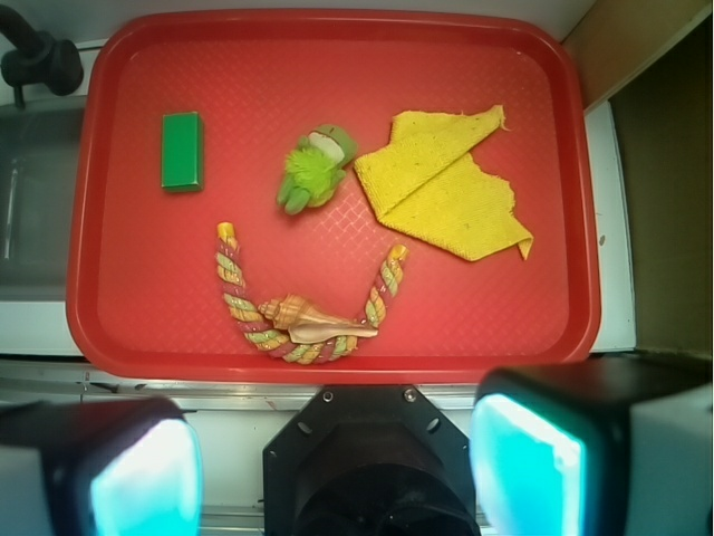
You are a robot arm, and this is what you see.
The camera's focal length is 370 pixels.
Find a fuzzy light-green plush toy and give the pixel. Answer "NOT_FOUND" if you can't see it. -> 316,170
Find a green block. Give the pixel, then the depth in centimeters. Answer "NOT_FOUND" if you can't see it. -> 181,150, 29 cm
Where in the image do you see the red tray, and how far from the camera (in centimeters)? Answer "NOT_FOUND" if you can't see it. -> 336,362, 28 cm
